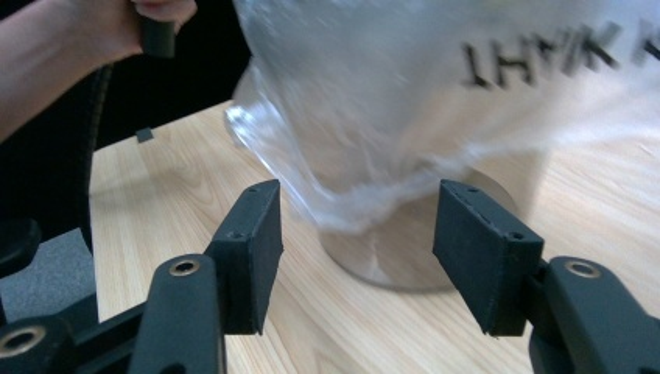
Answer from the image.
Operator: Give me the range from the camera to the point at column 105, row 17.
A. 12.4 centimeters
B. 24.1 centimeters
Robot: B. 24.1 centimeters
Operator: Give me the range from the camera to the point at column 64, row 203.
A. 218.3 centimeters
B. 112.2 centimeters
Robot: B. 112.2 centimeters
Operator: Give me the range from the camera to the point at column 167, row 162.
A. 78.3 centimeters
B. 39.1 centimeters
Robot: B. 39.1 centimeters
